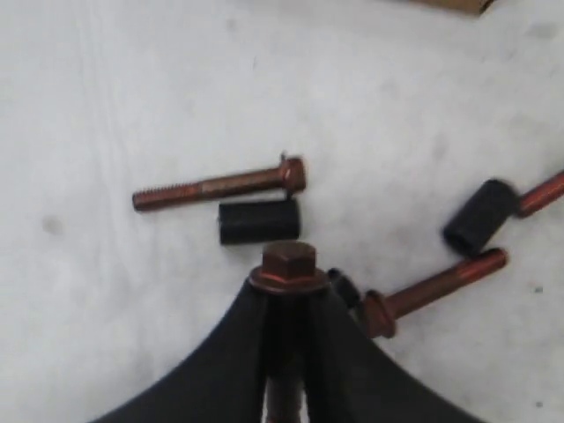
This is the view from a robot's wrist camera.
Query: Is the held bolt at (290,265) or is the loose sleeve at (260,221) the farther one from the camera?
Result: The loose sleeve is deeper.
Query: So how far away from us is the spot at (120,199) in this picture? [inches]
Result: Looks like 6.4 in.
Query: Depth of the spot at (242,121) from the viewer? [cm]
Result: It's about 16.9 cm away.
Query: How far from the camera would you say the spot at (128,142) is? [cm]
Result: I'd say 16.5 cm.
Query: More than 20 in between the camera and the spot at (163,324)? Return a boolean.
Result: False
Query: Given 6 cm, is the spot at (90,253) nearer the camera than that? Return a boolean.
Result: False
